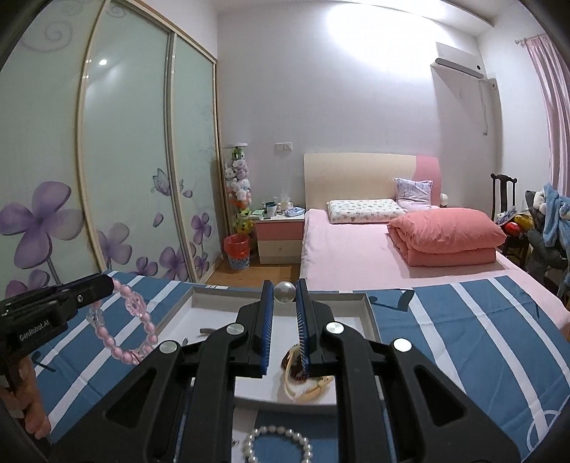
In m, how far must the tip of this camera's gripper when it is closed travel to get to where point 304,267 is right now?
1.08

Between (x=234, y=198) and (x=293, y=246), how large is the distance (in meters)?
0.76

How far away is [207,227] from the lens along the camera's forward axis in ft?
6.56

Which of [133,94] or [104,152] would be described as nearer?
[104,152]

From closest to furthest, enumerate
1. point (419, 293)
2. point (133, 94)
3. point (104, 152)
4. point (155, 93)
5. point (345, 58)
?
point (419, 293) < point (104, 152) < point (133, 94) < point (155, 93) < point (345, 58)

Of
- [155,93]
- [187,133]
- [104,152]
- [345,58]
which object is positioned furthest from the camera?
[345,58]

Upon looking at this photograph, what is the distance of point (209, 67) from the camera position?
1765 mm

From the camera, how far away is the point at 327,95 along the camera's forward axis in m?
1.90

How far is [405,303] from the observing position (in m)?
0.35

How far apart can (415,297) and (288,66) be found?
2393 millimetres

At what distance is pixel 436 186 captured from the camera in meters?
1.90

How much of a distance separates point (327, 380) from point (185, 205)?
5.515ft

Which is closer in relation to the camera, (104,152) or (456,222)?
(104,152)

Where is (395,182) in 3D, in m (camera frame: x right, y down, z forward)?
(1.118, -0.491, 1.992)

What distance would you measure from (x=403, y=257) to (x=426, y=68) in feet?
7.44

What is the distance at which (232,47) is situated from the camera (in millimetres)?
1816

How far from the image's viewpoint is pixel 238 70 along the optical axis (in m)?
1.91

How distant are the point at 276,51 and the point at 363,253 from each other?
2.22 m

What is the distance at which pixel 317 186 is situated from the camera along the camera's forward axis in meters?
2.14

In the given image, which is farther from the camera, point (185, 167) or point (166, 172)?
point (185, 167)

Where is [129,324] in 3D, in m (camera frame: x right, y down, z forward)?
(-0.303, 0.182, 0.322)

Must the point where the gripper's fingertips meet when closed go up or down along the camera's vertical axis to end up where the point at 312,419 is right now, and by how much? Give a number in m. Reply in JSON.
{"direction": "down", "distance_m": 0.171}

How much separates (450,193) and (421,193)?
0.56m

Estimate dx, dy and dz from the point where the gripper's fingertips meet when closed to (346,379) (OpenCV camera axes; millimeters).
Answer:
(17, 8, -76)

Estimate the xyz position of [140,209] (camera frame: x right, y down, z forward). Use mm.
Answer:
(-888, -132, 1139)

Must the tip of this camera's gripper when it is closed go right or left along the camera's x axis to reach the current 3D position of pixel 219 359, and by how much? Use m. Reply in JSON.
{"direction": "left", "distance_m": 0.023}

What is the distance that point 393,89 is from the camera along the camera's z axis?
69.39 inches
